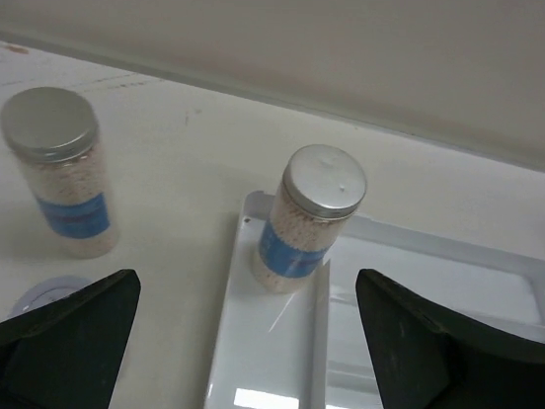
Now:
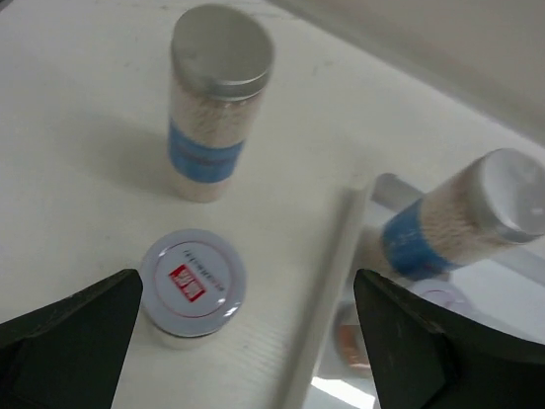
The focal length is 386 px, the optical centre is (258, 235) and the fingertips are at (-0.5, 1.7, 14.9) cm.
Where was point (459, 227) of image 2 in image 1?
[293, 219]
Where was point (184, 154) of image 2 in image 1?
[55, 217]
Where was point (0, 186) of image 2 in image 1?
out of view
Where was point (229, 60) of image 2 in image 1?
[55, 128]
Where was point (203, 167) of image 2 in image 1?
[74, 224]
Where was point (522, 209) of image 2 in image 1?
[331, 189]
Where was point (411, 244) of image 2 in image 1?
[273, 246]
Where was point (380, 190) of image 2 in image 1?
[251, 207]
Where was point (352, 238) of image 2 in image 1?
[236, 256]
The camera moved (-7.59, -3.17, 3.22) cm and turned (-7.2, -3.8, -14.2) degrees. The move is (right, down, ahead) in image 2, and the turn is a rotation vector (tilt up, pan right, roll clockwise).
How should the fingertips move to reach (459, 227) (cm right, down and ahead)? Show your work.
Match in image 1: (293, 219)
Lens distortion: small
Corrected for the turn = (293, 219) rotated by (7.2, 3.8, 14.2) degrees = (328, 183)
Parallax in x = 328 − 459 = -131 px
Pixels from centre = 328 − 258 = 70 px
Depth = (focal length × move right − pixels from centre × move ahead) / parallax = (386 × (-7.59) − 70 × 3.22) / (-131) = (-2929.74 − 225.4) / (-131) = -3155.14 / (-131) = 24.1 cm
Right of the camera ≈ 12.7 cm
Down from the camera ≈ -0.5 cm
From the fingertips = (right, down, depth) − fingertips = (12.7, -0.5, 24.1) − (-0.5, 1.7, 14.9) = (13.2, -2.2, 9.2) cm
Would closing now pinch that exact spot? no
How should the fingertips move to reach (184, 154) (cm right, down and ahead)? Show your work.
Match in image 1: (55, 217)
Lens distortion: small
Corrected for the turn = (55, 217) rotated by (7.2, 3.8, 14.2) degrees = (99, 124)
Parallax in x = 99 − 184 = -85 px
Pixels from centre = 99 − 258 = -159 px
Depth = (focal length × move right − pixels from centre × move ahead) / parallax = (386 × (-7.59) − (-159) × 3.22) / (-85) = (-2929.74 − (-511.98)) / (-85) = -2417.76 / (-85) = 28.4 cm
Right of the camera = (x − centre x) × depth / focal length = (184 − 258) × 28.4 / 386 = -5.4 cm
Down from the camera = (y − centre y) × depth / focal length = (154 − 235) × 28.4 / 386 = -6.0 cm
From the fingertips = (right, down, depth) − fingertips = (-5.4, -6.0, 28.4) − (-0.5, 1.7, 14.9) = (-4.9, -7.7, 13.5) cm
Would closing now pinch that exact spot? no
